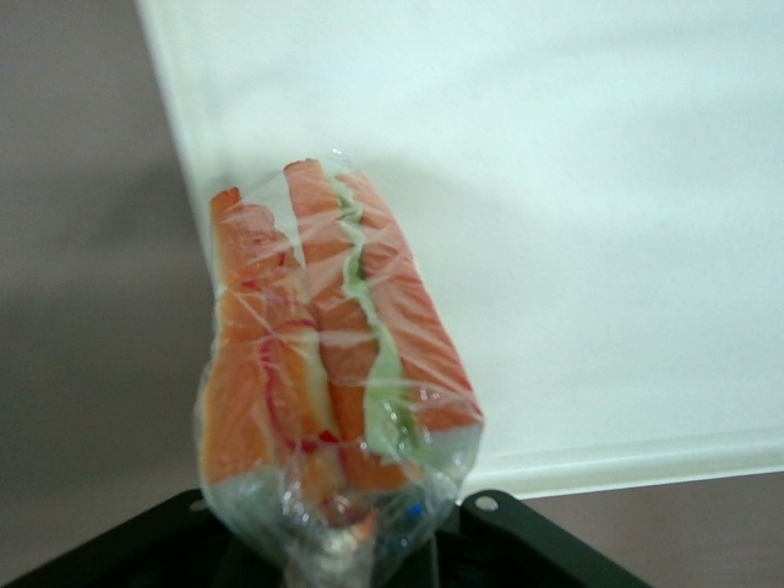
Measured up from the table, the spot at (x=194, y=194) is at 0 mm.
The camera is 195 mm above the table.
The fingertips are 64 mm off the table.
